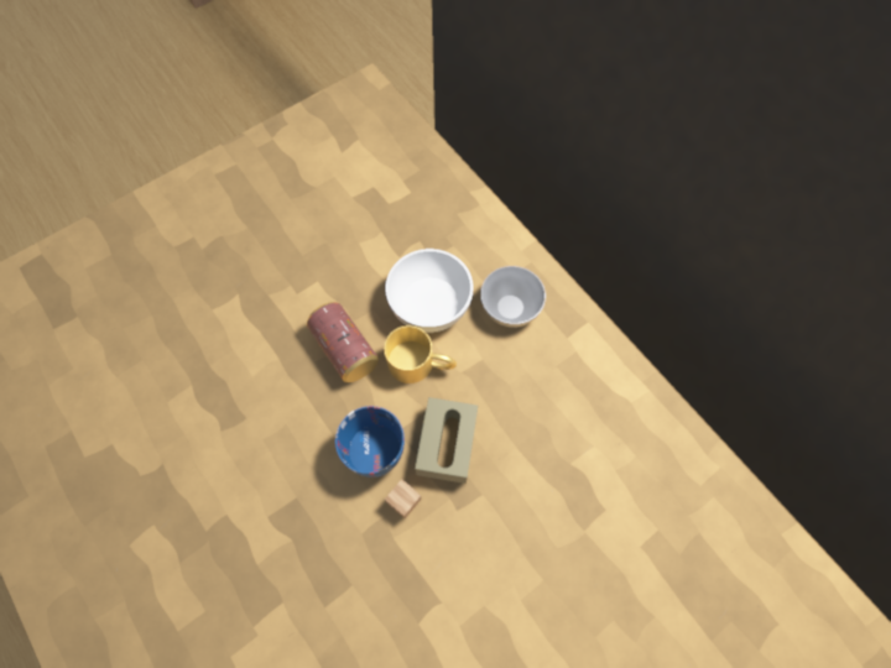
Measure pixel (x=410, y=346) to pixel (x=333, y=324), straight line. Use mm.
133
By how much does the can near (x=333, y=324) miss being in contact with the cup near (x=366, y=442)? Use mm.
66
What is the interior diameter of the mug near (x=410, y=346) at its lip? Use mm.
71
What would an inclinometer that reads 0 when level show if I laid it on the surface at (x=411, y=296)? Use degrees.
1
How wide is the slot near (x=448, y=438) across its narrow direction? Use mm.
25
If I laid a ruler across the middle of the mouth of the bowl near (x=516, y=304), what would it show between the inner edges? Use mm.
103
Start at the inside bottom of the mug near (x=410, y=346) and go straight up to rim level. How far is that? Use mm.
59
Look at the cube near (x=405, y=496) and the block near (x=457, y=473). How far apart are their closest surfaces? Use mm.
23
